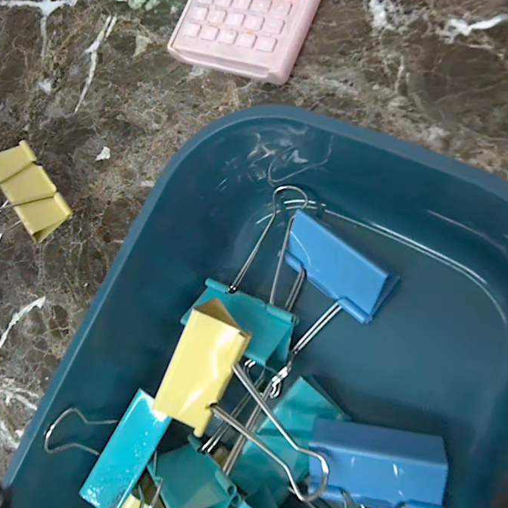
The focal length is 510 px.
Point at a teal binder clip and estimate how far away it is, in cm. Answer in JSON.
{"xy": [138, 434], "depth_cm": 23.1}
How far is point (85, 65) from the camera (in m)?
0.357
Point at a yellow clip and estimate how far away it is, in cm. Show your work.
Location: (214, 342)
Edges: (174, 417), (227, 311)
Apparent size = √((227 - 174)² + (417 - 311)²) = 119 px
Physical size ≈ 5.2 cm
Distance from the camera = focal length · physical size / apparent size = 510 · 5.2 / 119 = 22.3 cm
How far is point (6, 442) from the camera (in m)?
0.292
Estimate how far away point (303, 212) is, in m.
0.240
